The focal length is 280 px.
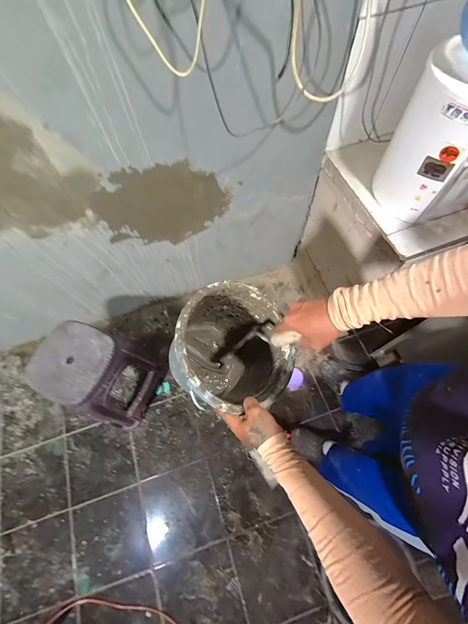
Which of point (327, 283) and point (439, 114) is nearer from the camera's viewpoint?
point (439, 114)

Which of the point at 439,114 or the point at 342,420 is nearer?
the point at 439,114

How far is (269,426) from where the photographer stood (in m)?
0.455

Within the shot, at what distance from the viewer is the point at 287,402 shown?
52.44 inches

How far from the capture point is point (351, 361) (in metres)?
1.400

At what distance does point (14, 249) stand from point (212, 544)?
4.475 ft

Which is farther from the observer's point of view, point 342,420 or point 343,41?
point 342,420

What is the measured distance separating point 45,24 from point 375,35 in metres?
0.750

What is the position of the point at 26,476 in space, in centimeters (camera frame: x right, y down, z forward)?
(-96.0, 76.3, 127.3)

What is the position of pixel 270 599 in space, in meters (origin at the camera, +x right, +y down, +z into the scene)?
(0.143, 1.109, 1.060)

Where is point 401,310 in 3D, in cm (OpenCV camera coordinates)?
(22.0, -0.2, 36.1)

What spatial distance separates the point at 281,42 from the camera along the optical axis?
2.135 feet

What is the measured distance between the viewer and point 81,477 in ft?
4.121

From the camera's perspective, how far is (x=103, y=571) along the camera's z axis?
3.601ft

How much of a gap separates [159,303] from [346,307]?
1319 millimetres

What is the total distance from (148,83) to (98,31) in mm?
124

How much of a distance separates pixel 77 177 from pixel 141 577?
1.494 meters

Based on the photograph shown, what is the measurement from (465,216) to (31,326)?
189.2 cm

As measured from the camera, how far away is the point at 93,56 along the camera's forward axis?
0.582 metres

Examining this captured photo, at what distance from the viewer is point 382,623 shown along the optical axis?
29.0cm

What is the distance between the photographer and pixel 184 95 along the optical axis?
694 millimetres

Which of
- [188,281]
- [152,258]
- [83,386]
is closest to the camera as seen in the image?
[83,386]

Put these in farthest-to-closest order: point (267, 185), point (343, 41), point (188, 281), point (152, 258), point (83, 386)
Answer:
1. point (188, 281)
2. point (152, 258)
3. point (267, 185)
4. point (83, 386)
5. point (343, 41)
